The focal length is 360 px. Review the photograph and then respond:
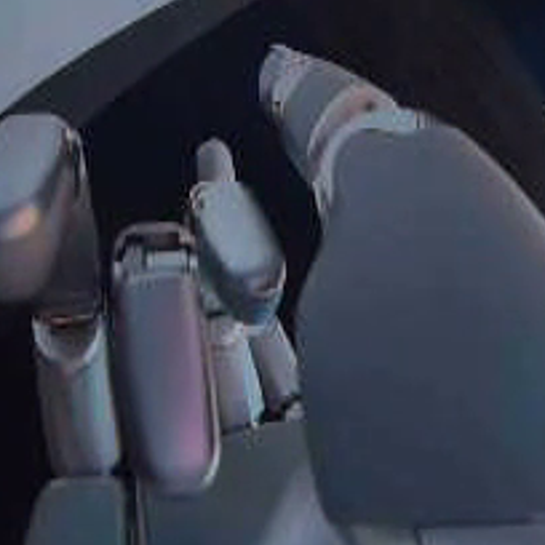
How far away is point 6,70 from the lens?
0.162 m

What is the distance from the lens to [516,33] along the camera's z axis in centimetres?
185.5

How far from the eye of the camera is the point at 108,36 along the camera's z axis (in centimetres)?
23.0

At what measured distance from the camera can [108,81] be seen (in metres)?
0.288

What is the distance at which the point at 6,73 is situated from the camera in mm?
163

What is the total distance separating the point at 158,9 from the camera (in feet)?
0.891

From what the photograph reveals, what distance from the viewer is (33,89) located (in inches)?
7.85
